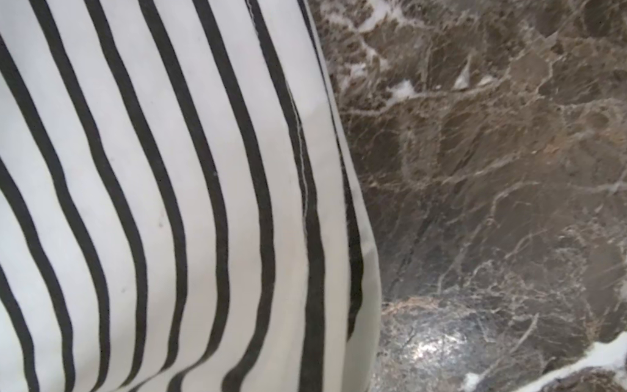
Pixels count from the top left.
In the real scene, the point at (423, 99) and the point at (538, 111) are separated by 4cm, point to point.
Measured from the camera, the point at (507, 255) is 16cm away.
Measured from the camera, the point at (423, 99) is 16cm away.
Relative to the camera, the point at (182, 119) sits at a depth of 15cm.
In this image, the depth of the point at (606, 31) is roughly 16cm.
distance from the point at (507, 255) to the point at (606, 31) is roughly 9cm
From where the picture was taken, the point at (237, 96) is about 15cm away.
